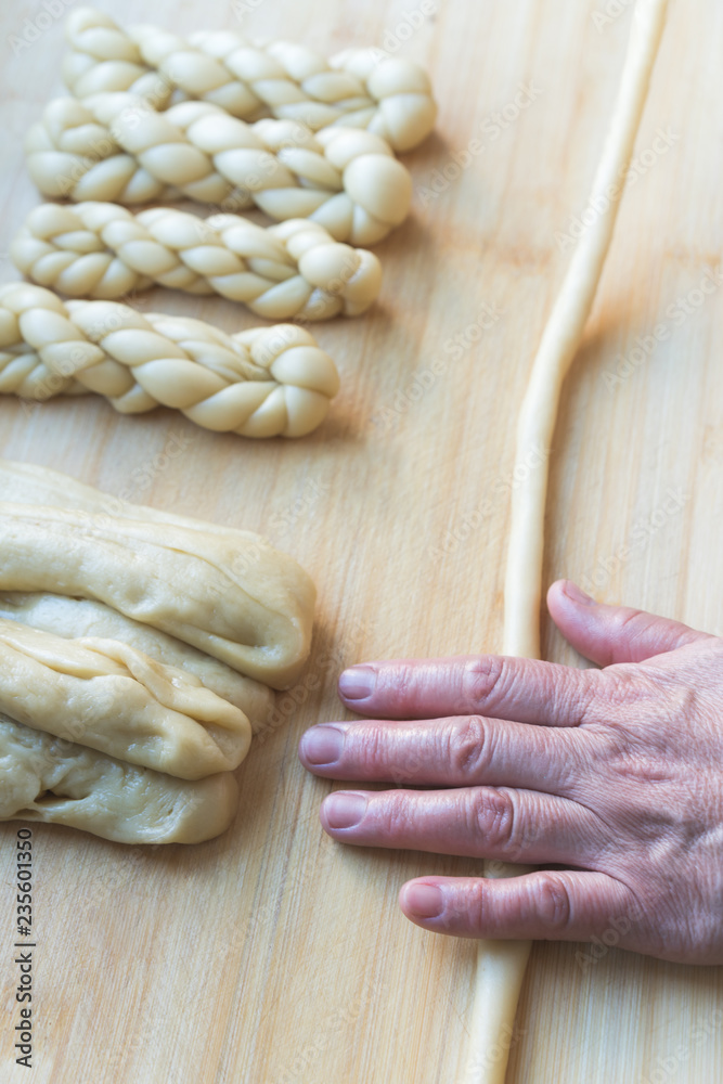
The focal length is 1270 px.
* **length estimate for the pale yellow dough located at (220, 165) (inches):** 4.9
